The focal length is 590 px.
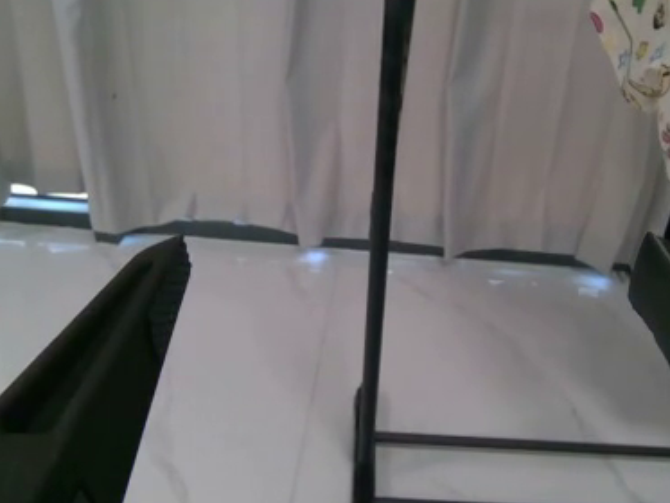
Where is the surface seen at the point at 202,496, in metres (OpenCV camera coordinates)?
(-0.212, 0.396, 0.939)

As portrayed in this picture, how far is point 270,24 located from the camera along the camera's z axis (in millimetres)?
1427

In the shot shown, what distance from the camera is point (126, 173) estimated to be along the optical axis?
1.598 meters

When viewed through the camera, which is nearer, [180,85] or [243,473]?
[243,473]

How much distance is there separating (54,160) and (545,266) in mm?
1387

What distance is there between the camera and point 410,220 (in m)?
1.639

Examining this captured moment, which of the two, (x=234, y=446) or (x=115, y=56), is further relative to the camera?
(x=115, y=56)

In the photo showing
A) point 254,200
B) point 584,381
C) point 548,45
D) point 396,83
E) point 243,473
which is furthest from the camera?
point 254,200

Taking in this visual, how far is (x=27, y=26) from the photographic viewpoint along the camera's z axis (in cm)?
145.8

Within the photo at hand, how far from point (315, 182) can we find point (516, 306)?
62.0cm

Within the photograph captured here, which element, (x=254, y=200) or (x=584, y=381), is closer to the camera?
(x=584, y=381)

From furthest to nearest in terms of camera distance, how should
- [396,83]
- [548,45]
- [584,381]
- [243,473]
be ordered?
[548,45]
[584,381]
[243,473]
[396,83]

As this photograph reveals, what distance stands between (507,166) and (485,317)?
1.409ft

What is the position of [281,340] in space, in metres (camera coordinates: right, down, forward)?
(-0.116, 0.199, 1.307)

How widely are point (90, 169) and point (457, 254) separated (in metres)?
0.991

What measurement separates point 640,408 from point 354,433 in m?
0.604

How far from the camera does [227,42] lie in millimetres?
1462

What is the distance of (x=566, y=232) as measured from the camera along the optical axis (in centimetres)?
161.9

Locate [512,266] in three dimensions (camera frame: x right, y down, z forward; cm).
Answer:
(50.2, 4.3, 161.7)

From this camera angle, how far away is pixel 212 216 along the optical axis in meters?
1.691

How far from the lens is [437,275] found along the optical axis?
1.566 metres

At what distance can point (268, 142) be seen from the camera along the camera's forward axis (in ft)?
5.141

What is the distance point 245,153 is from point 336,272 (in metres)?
0.406
